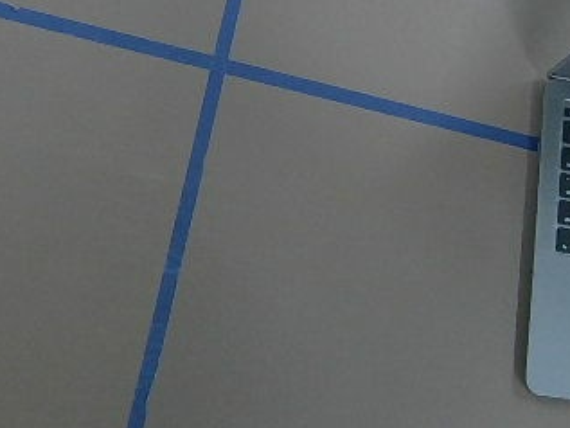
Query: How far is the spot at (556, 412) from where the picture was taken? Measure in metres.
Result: 0.564 metres
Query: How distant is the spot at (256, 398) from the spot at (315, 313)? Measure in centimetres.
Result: 6.3 centimetres
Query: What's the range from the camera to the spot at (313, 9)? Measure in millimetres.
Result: 554 millimetres
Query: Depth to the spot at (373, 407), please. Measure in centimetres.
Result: 54.2 centimetres
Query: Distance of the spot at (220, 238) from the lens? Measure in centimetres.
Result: 53.1 centimetres
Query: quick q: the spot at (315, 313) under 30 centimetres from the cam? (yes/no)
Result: no
